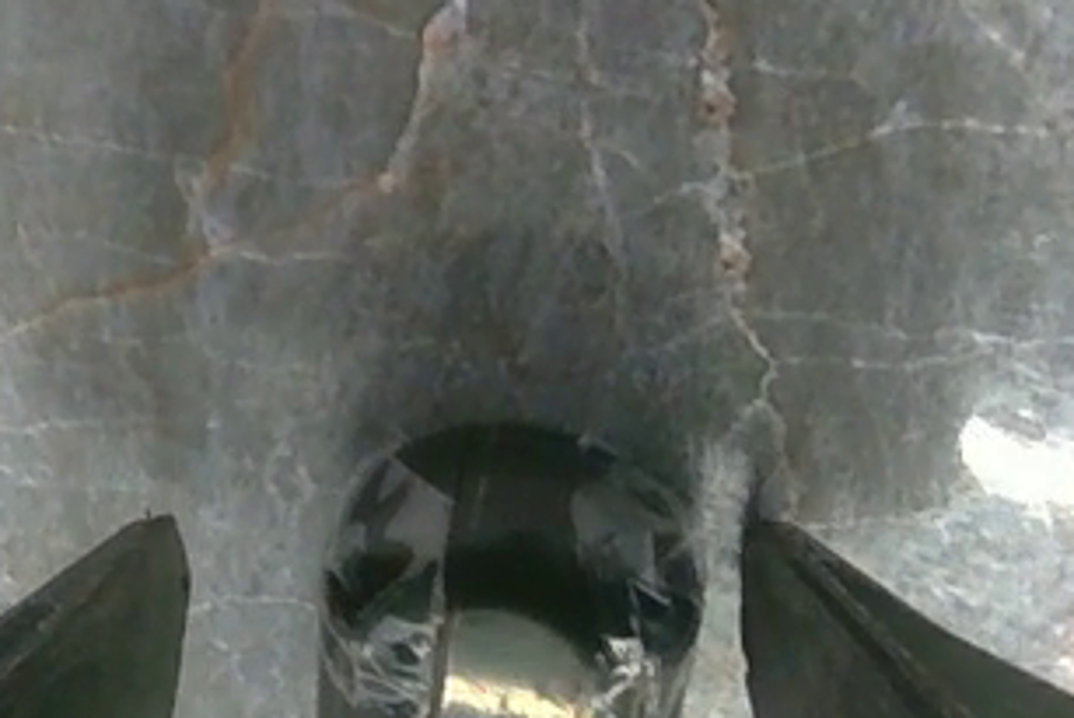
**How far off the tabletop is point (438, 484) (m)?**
0.017 m

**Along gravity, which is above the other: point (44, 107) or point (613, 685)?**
point (613, 685)

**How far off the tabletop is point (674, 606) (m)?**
0.020 m

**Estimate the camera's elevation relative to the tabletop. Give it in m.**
0.126 m

